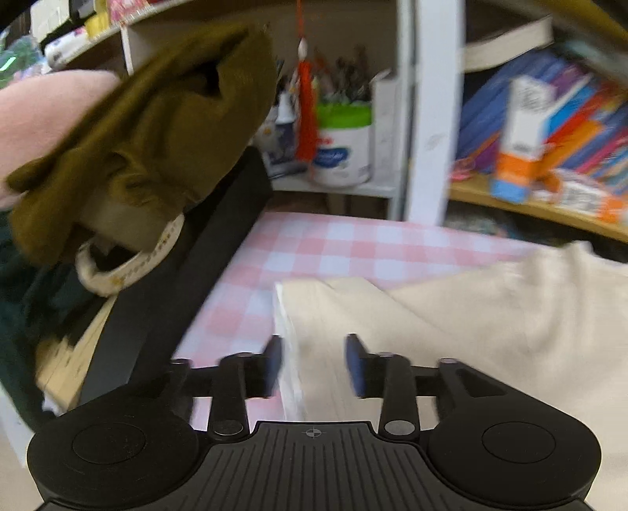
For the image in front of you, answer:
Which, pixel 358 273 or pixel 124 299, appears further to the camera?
pixel 358 273

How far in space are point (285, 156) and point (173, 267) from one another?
261mm

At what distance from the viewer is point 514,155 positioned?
24.4cm

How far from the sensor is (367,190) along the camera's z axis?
37.7 centimetres

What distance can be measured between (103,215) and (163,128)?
0.08 m

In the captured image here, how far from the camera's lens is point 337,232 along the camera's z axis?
1.007ft

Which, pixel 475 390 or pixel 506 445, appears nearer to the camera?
pixel 506 445

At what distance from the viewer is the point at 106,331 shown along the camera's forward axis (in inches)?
7.44

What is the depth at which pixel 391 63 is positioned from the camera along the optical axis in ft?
1.13

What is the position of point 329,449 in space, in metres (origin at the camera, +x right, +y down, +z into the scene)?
(0.003, 0.037, 0.053)

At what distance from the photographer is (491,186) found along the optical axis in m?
0.30

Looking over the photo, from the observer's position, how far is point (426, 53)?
195 millimetres

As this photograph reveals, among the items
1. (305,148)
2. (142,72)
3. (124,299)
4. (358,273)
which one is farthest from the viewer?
(305,148)

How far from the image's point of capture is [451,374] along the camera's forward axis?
82 millimetres

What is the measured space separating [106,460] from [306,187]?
0.38 m

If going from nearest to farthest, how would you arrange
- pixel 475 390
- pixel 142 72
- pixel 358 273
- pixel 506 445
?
pixel 506 445
pixel 475 390
pixel 142 72
pixel 358 273

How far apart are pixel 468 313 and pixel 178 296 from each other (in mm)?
237

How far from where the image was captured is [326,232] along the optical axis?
0.31m

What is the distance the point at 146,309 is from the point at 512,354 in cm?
28.7

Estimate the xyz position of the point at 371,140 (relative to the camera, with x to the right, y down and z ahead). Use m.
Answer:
(0.071, -0.162, 0.336)

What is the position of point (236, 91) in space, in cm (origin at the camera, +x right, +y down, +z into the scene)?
(-5.8, -13.4, 18.4)

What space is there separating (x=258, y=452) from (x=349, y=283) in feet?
0.68

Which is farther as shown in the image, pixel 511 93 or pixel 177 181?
pixel 511 93
